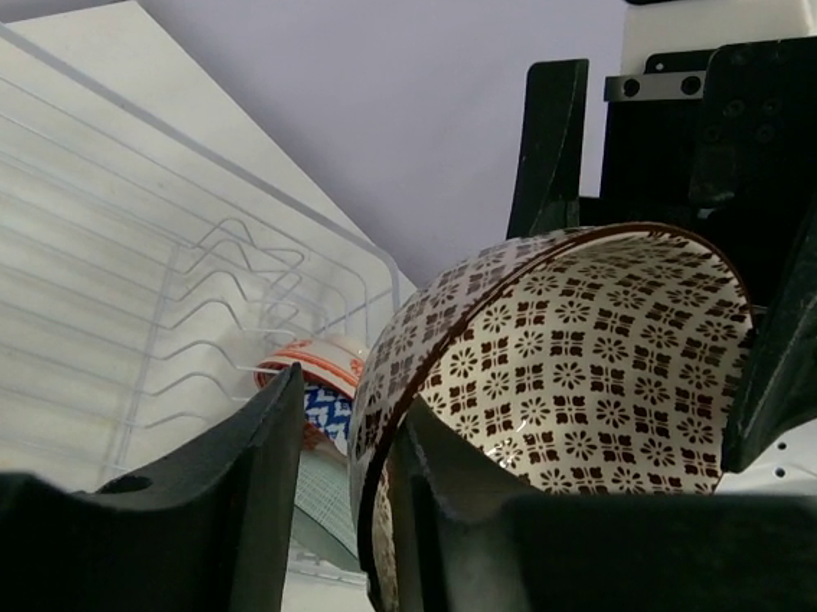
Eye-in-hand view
**Please report the distance between the fingertips and the brown-patterned bowl at (581,352). Answer in meters.**
0.08

**Along the approach direction, how far must the gripper still advance to reach the dish rack at (107,275), in meters?**
0.24

**left or right of the jaws: the dish rack at (107,275)**
left

